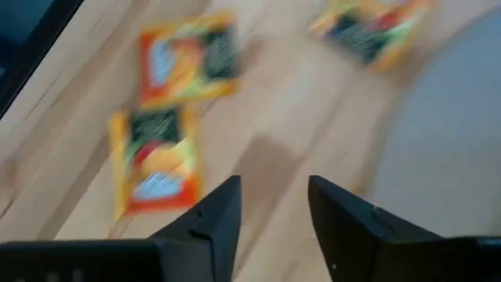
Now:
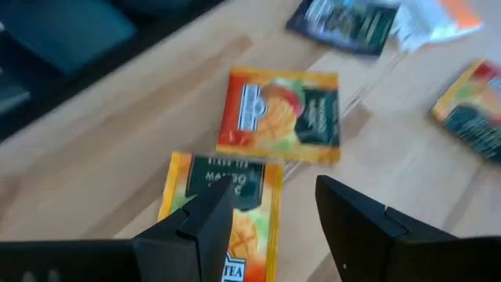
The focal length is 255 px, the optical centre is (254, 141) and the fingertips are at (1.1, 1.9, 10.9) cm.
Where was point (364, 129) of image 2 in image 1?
[257, 58]
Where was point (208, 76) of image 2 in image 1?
[123, 39]
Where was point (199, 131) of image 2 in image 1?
[127, 91]
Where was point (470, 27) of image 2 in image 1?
out of view
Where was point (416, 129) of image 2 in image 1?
[301, 48]
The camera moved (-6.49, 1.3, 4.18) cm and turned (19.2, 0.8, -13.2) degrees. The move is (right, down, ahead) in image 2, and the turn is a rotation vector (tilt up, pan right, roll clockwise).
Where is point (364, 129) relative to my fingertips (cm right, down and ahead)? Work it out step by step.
Match in image 1: (257, 58)
Lens distortion: small
Corrected for the turn = (257, 58) rotated by (-19.2, -0.8, 13.2) degrees = (262, 148)
Shift in x = 262 - 364 = -102 px
Pixels from centre = 262 - 254 = 8 px
Depth = (focal length * move right - pixels from centre * move ahead) / shift = (255 * (-6.49) - 8 * 4.18) / (-102) = (-1654.95 - 33.44) / (-102) = -1688.39 / (-102) = 16.6 cm
Right of the camera = (x - centre x) * depth / focal length = (364 - 254) * 16.6 / 255 = 7.2 cm
Down from the camera = (y - centre y) * depth / focal length = (129 - 141) * 16.6 / 255 = -0.8 cm
Offset = (right, down, depth) - fingertips = (7.2, -0.8, 16.6) - (1.1, 1.9, 10.9) = (6.1, -2.7, 5.7) cm
Between the fingers? no
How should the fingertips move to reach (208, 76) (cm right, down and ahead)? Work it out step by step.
Match in image 1: (123, 39)
Lens distortion: small
Corrected for the turn = (123, 39) rotated by (-19.2, -0.8, 13.2) degrees = (145, 104)
Shift in x = 145 - 208 = -63 px
Pixels from centre = 145 - 254 = -109 px
Depth = (focal length * move right - pixels from centre * move ahead) / shift = (255 * (-6.49) - (-109) * 4.18) / (-63) = (-1654.95 - (-455.62)) / (-63) = -1199.33 / (-63) = 19.0 cm
Right of the camera = (x - centre x) * depth / focal length = (208 - 254) * 19.0 / 255 = -3.4 cm
Down from the camera = (y - centre y) * depth / focal length = (76 - 141) * 19.0 / 255 = -4.8 cm
Offset = (right, down, depth) - fingertips = (-3.4, -4.8, 19.0) - (1.1, 1.9, 10.9) = (-4.5, -6.7, 8.1) cm
Between the fingers? no
